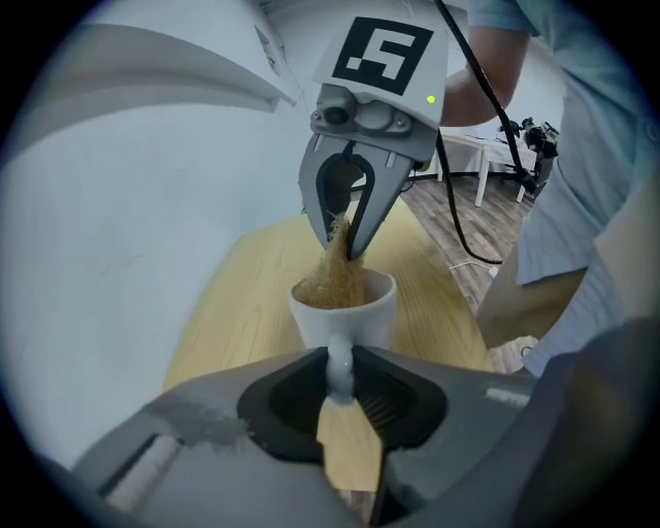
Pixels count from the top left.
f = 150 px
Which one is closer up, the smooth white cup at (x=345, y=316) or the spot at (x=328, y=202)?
smooth white cup at (x=345, y=316)
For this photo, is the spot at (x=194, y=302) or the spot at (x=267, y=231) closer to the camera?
spot at (x=194, y=302)
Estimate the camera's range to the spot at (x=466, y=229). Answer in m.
1.405
